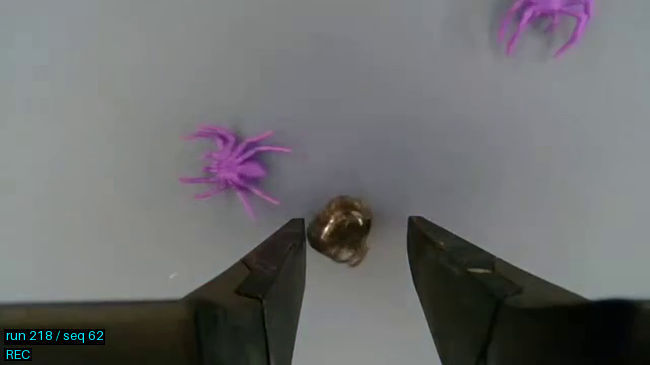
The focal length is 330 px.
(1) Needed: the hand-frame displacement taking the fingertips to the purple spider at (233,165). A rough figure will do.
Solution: left: 4 centimetres; up: 2 centimetres; forward: 0 centimetres
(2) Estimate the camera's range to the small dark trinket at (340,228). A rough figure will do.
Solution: 10 centimetres
